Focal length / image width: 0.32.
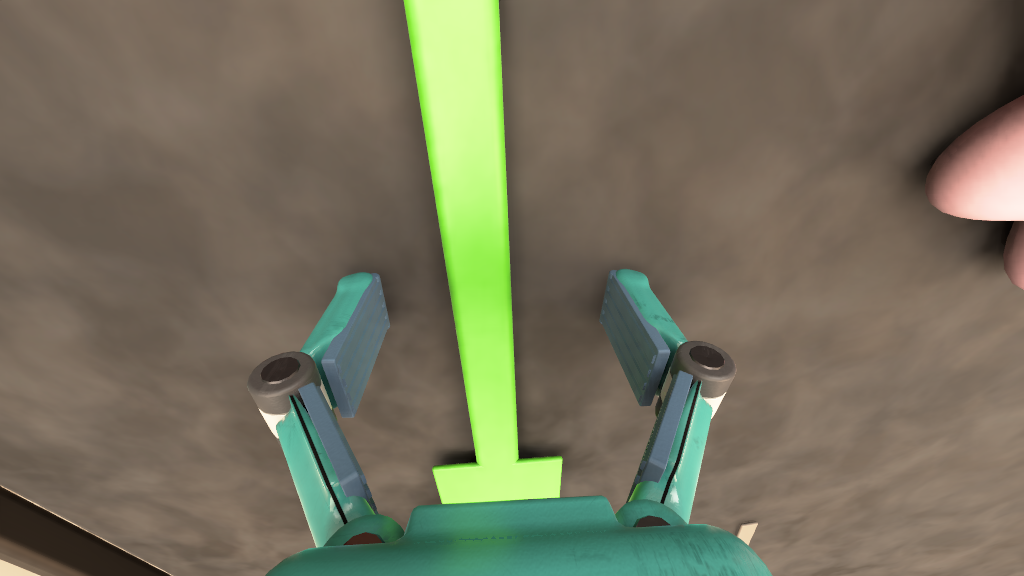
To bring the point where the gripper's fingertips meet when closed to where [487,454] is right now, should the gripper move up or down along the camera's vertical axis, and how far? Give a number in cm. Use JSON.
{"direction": "down", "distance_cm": 7.7}

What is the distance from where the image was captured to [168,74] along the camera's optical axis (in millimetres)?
94

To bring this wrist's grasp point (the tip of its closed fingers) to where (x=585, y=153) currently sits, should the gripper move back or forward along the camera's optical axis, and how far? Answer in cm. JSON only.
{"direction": "back", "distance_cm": 2.4}

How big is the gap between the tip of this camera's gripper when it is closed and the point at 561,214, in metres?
0.041

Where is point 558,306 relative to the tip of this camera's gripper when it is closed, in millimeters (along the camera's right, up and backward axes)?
(24, -1, -9)

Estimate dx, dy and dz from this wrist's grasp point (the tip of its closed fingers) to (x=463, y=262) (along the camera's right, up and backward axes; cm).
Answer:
(-1.0, 1.5, 1.7)

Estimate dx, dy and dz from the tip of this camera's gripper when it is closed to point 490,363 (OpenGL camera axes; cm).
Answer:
(-0.3, -2.4, -1.0)

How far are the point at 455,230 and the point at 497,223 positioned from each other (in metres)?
0.013

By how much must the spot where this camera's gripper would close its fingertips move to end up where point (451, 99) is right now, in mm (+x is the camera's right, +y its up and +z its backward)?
(-10, 54, 43)

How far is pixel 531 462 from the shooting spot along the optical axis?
18.9 cm

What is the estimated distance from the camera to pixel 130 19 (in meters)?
0.088

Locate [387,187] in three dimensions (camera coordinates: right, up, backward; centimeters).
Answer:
(-3.9, 3.2, -11.4)

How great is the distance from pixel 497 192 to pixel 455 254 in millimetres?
25

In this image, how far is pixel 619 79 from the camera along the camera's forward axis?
0.101 meters

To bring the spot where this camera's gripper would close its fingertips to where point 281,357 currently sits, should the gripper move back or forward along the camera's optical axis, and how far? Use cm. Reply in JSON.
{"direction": "back", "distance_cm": 4.3}

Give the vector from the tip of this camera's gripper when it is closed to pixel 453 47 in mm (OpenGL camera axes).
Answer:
(-8, 64, 50)

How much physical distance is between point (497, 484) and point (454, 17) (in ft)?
0.671

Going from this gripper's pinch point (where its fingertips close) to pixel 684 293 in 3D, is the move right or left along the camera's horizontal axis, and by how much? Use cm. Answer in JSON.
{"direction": "right", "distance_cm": 7.5}

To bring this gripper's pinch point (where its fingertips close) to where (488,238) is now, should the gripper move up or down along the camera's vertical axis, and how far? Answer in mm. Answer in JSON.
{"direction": "up", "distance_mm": 22}

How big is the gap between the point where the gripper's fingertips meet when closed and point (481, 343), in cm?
1.7
